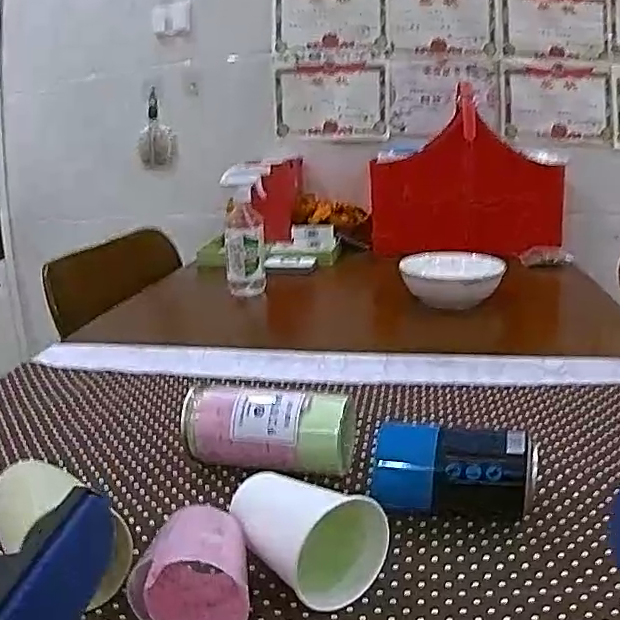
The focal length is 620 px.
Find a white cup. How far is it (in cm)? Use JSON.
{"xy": [339, 552], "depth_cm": 37.4}
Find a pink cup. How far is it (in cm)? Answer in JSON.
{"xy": [189, 579], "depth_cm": 31.4}
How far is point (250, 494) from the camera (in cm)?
38.8
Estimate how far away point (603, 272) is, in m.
1.460
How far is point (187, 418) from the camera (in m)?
0.488
